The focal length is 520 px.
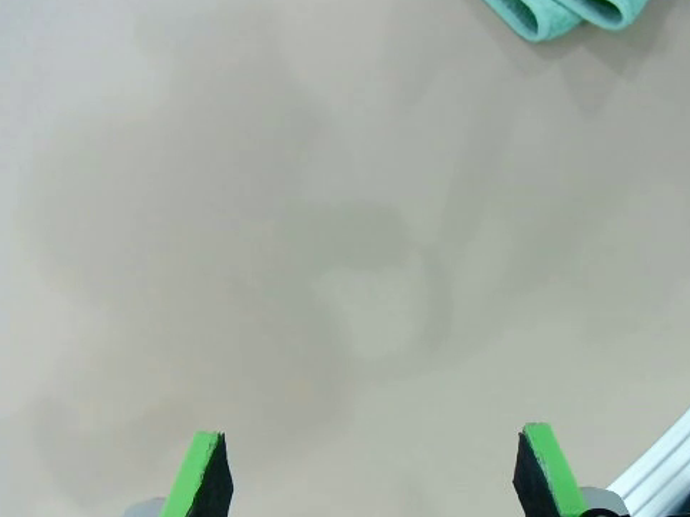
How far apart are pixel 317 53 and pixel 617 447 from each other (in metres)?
0.31

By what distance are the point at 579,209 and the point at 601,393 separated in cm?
11.6

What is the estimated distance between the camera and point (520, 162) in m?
0.28

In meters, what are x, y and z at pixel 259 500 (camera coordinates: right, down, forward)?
(-0.053, 0.144, 0.286)

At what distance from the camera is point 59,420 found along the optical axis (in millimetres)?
281

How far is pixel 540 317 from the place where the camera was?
0.29 meters

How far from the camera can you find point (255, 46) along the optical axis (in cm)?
27.7

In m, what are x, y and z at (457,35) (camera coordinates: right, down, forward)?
(0.064, -0.131, 0.280)

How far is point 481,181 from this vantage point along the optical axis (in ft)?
0.93

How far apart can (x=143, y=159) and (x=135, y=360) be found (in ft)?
0.38

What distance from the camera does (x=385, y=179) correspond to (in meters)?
0.28

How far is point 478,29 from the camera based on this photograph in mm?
280

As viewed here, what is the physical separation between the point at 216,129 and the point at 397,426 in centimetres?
19.6

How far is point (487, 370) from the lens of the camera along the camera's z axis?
0.29 m

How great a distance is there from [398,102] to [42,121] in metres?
0.21

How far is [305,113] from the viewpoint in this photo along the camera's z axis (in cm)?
27.9

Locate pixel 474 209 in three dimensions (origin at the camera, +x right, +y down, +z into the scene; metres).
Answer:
(0.072, -0.028, 0.284)

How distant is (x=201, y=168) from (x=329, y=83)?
0.278ft
